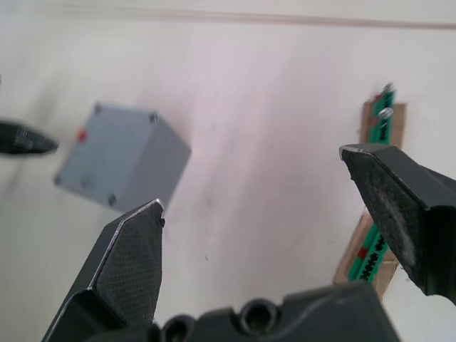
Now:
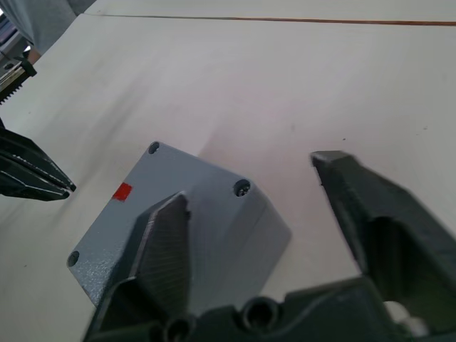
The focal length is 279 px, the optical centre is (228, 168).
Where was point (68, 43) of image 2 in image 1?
out of view
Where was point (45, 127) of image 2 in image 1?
out of view
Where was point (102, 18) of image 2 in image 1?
out of view
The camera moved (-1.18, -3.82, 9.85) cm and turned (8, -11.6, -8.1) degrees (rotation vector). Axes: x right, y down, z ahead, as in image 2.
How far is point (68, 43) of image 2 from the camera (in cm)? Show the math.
Match in image 1: out of view, so can't triangulate
Depth by eye ≈ 43.5 cm
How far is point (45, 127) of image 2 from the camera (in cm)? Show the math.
Match in image 1: out of view, so can't triangulate
Depth by eye ≈ 31.6 cm
